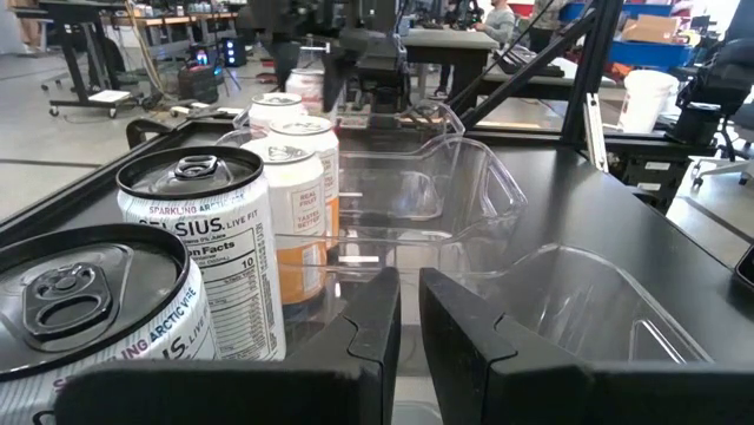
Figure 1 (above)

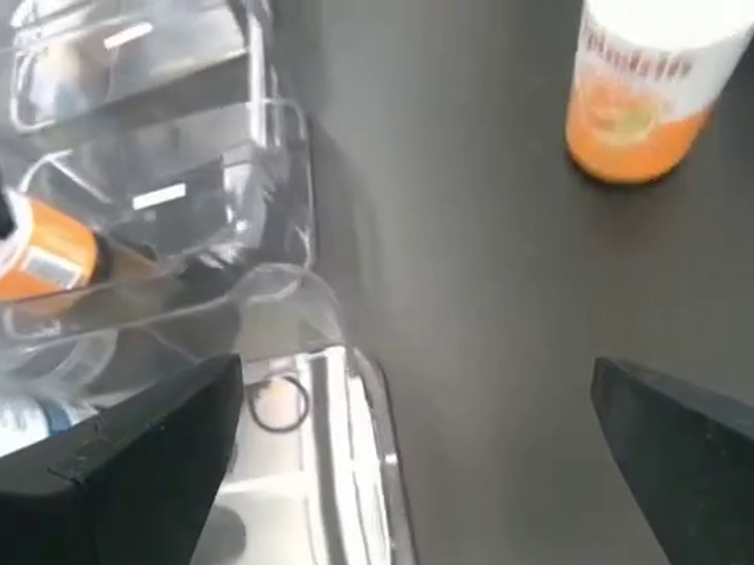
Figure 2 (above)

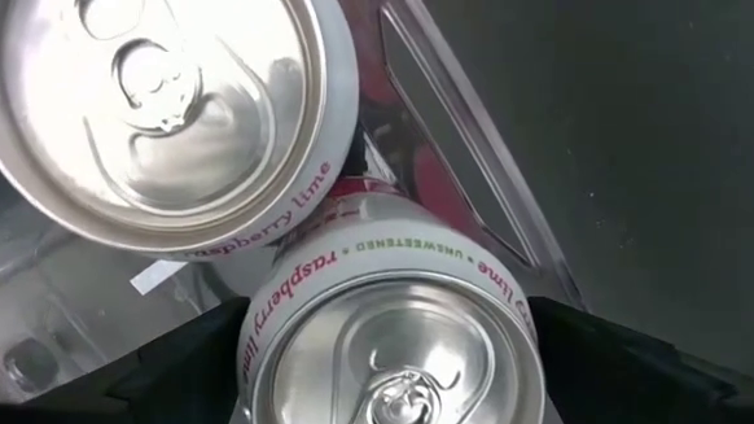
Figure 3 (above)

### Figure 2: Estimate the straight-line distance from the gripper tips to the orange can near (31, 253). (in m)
I estimate 0.251 m.

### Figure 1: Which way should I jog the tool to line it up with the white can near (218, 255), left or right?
The answer is left.

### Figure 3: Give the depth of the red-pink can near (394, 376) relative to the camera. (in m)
Roughly 0.088 m.

